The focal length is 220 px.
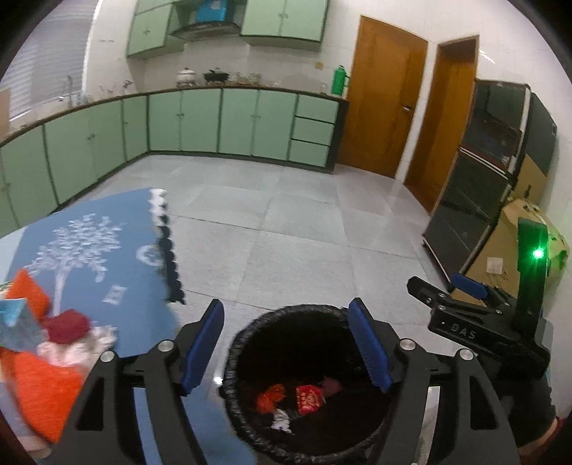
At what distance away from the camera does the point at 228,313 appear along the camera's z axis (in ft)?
2.450

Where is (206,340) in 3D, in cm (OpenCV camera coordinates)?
(-3.6, 4.4, 8.8)

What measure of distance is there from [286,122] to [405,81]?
1.603 meters

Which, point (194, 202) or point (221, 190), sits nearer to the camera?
point (194, 202)

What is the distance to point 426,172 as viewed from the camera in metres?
2.107

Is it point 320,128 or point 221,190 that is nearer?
point 221,190

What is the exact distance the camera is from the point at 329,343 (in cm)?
47.9

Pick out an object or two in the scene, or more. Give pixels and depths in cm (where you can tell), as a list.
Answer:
- blue tablecloth (107, 250): 21.7 cm
- orange wrapper (271, 397): 46.5 cm
- black glass cabinet (482, 171)
- black bag (296, 309): 45.1 cm
- red wrapper (309, 398): 48.0 cm
- light blue packet (18, 322)

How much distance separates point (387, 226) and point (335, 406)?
126.2cm

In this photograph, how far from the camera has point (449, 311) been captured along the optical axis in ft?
0.409

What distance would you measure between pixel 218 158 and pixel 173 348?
2.265 m

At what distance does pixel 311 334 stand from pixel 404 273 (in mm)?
813

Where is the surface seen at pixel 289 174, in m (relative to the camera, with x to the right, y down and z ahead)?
(0.027, -0.617, 1.895)

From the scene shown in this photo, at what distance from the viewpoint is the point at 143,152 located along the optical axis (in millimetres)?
1958

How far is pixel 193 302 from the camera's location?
75.2 centimetres

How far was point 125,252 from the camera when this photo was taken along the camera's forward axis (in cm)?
21.7

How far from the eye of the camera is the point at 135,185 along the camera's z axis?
56.46 inches

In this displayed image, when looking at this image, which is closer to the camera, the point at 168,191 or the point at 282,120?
the point at 168,191
